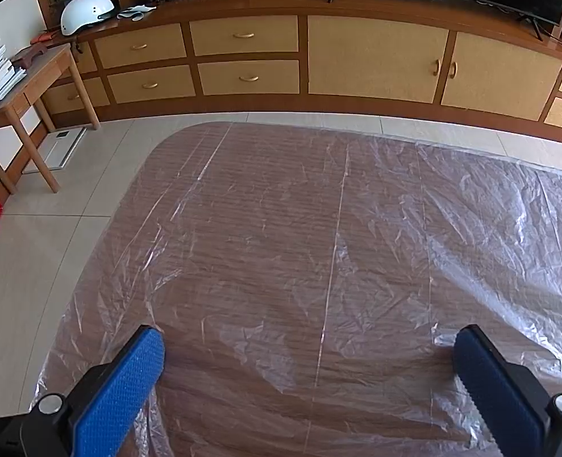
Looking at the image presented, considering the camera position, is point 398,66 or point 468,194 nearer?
point 468,194

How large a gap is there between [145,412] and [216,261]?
0.061 metres

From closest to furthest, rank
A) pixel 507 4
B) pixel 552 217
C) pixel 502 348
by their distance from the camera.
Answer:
pixel 502 348 < pixel 552 217 < pixel 507 4

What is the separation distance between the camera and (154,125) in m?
1.502

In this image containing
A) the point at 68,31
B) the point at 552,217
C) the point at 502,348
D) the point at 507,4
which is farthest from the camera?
the point at 68,31

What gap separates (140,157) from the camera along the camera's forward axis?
137.6 centimetres

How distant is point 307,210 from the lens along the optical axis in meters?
0.143

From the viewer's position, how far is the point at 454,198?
0.468 ft

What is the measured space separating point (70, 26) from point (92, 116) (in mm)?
478

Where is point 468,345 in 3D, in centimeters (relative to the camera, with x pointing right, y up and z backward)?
(5.7, -3.6, -9.1)

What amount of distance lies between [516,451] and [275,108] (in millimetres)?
1542

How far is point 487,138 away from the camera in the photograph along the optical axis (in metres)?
1.343

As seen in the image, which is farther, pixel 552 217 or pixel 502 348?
pixel 552 217

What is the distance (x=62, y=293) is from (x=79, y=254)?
6.09 inches

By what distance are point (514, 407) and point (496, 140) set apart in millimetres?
1632

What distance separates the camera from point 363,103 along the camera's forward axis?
4.613 ft

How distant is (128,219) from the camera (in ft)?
0.477

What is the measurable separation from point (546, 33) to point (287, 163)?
5.819 feet

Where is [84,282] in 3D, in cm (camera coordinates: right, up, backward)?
(-8.1, -2.2, -12.7)

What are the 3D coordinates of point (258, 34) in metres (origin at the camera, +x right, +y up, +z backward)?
(-0.100, 0.756, -1.220)

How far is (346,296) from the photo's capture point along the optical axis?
119 millimetres

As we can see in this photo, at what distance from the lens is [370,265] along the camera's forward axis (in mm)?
126

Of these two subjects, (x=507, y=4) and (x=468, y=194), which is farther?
(x=507, y=4)
